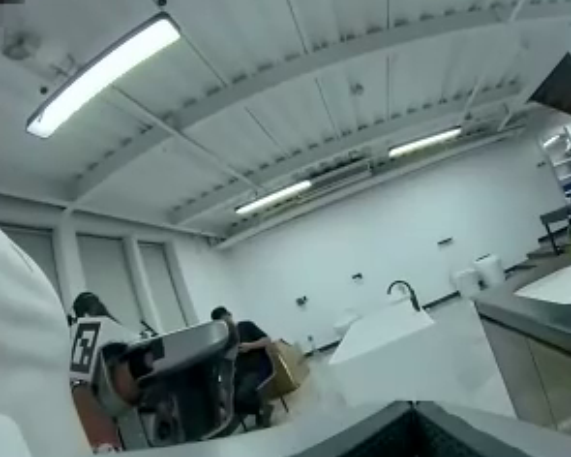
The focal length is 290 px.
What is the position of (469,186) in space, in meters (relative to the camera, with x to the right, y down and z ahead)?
(2.906, -0.764, 4.104)

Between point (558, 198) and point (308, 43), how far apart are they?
15.231 ft

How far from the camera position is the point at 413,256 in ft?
14.336

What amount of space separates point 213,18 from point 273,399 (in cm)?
361.3

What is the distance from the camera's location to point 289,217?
5079 millimetres

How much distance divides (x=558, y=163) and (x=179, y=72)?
522.4 cm

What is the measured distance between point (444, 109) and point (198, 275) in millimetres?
4499

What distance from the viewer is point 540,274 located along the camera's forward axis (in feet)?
2.503

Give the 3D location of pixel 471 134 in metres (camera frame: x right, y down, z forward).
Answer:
(2.885, -1.658, 4.037)

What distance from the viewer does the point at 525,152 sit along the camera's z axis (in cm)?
377.4

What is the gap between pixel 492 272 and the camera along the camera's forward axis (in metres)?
3.756

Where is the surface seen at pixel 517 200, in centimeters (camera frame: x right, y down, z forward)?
(373.1, -57.8, 378.2)

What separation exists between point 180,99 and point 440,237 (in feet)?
12.881

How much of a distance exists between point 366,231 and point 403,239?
62.0 centimetres

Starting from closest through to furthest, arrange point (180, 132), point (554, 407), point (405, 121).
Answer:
point (554, 407) < point (180, 132) < point (405, 121)

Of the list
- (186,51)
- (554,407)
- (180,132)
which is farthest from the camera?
(180,132)

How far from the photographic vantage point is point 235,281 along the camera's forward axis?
5.417m

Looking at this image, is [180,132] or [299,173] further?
[299,173]

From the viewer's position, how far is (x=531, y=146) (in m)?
3.736

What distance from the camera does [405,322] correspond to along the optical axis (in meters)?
1.960

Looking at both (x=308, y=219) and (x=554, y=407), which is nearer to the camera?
(x=554, y=407)

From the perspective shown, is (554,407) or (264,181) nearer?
(554,407)

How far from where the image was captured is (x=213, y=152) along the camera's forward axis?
137.56 inches
